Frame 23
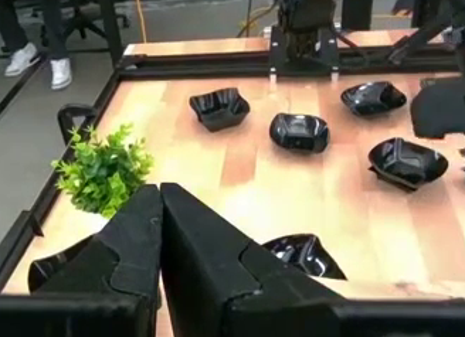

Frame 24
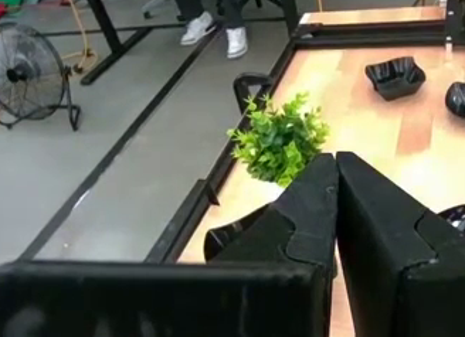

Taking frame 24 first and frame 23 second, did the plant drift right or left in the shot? left
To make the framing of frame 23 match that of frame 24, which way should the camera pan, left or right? left
